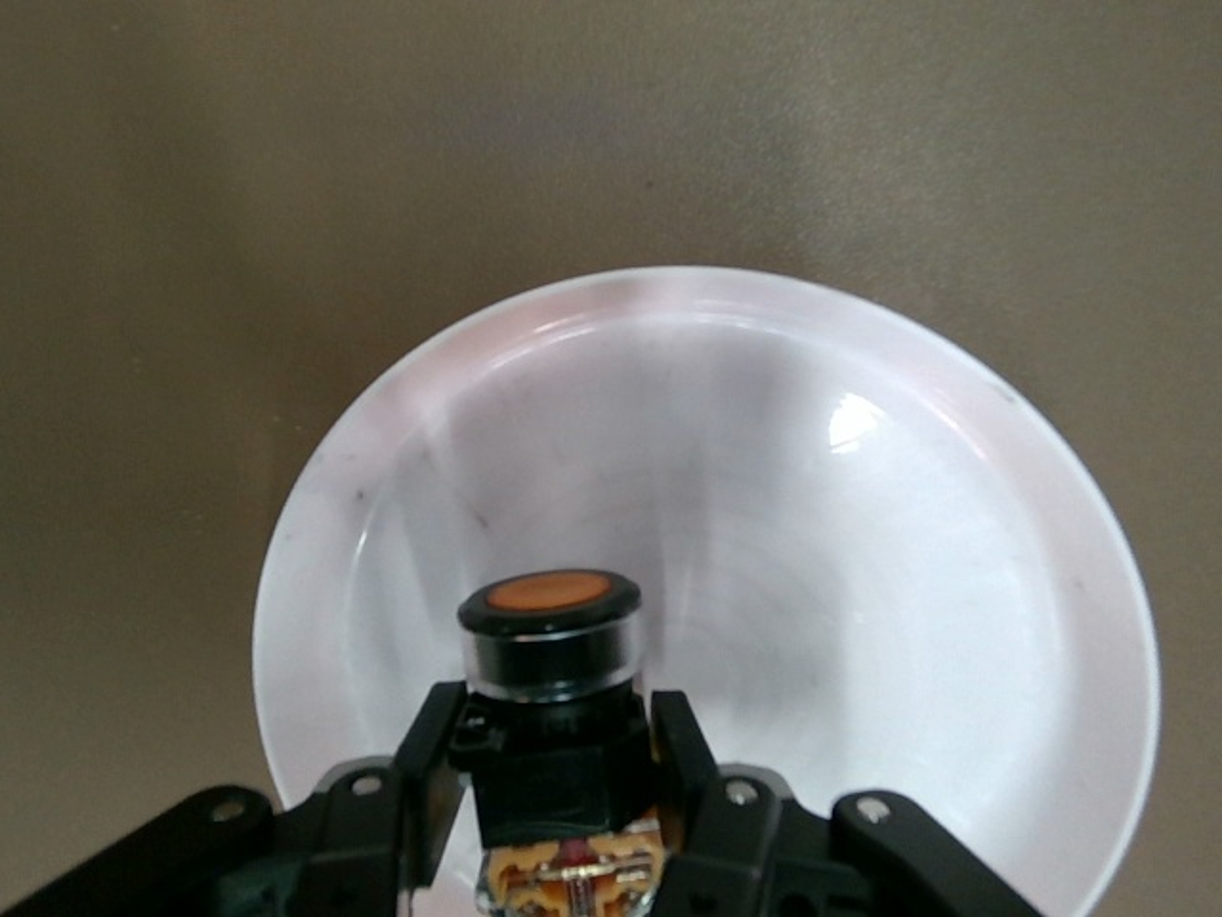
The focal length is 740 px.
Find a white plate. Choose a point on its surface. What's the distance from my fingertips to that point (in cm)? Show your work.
Where the fingertips would meet: at (567, 730), depth ~ 16.4 cm
White plate: at (884, 572), depth ~ 15.5 cm
Forward = object depth - fingertip depth = 15.5 - 16.4 = -0.9 cm
Right of the fingertips ~ 6.7 cm
Down from the fingertips ~ -3.7 cm
Distance = sqrt(forward**2 + right**2 + down**2) = sqrt((-0.9)**2 + 6.7**2 + (-3.7)**2) = 7.7 cm
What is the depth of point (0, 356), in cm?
17.4
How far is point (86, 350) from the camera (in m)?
0.171
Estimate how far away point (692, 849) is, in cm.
9.9
